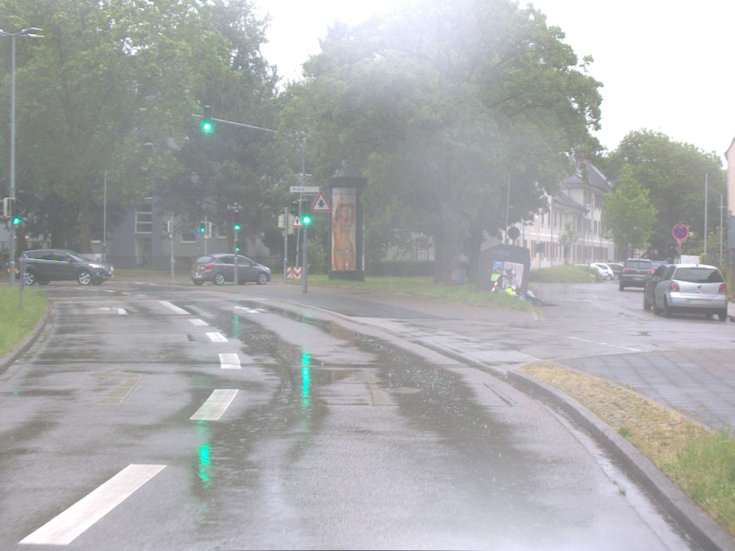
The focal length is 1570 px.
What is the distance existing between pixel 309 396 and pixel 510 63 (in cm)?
1356

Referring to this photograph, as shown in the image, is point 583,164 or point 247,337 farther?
point 583,164

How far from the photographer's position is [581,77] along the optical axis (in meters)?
52.7

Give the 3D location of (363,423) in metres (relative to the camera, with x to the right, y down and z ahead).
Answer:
(-0.03, 1.26, 13.49)

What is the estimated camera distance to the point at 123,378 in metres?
17.6

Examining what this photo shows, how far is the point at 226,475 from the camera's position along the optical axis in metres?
10.3

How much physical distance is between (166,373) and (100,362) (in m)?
1.92

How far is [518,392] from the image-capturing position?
54.4 ft

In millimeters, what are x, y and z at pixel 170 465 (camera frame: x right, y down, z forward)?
(-1353, 1295, 10782)

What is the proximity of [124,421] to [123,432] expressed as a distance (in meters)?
0.72

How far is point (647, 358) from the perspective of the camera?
2142 centimetres

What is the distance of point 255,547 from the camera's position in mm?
7999

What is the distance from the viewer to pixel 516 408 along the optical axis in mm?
15055

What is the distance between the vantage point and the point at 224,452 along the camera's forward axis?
11.5m

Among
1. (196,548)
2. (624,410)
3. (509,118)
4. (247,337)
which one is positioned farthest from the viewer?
(509,118)

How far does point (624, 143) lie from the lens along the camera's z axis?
52996 millimetres

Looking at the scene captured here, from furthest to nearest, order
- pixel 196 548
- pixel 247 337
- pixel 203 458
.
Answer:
pixel 247 337 → pixel 203 458 → pixel 196 548

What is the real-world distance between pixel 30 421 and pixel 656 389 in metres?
7.13

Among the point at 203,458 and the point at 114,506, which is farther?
the point at 203,458

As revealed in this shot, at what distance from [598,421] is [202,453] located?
3.84 m

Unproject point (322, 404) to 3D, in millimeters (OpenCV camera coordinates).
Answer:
(-1574, 4482, 54978)

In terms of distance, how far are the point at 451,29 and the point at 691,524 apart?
4364 cm
